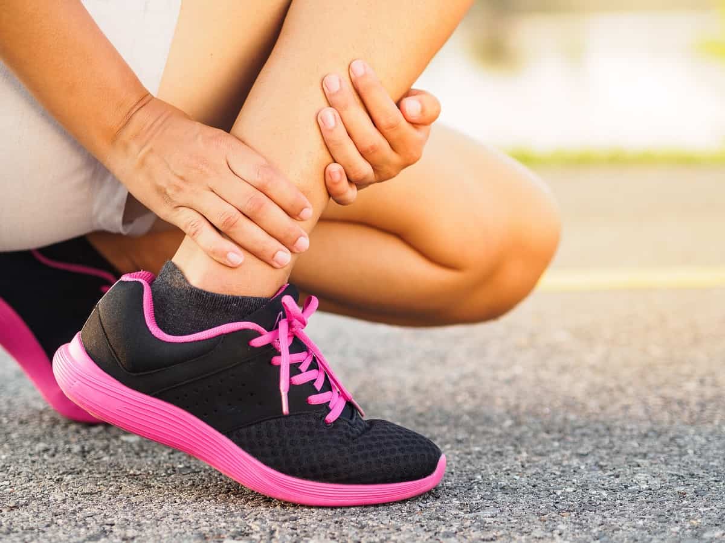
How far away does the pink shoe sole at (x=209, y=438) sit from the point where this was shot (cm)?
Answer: 83.4 centimetres
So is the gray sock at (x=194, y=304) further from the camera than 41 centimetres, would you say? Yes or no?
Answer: Yes
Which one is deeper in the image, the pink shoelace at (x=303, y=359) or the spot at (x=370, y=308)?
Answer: The spot at (x=370, y=308)
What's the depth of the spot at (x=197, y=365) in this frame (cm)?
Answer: 82.7 centimetres
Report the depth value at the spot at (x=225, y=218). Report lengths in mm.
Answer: 824 millimetres
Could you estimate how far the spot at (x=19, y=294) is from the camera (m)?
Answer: 1.029 metres
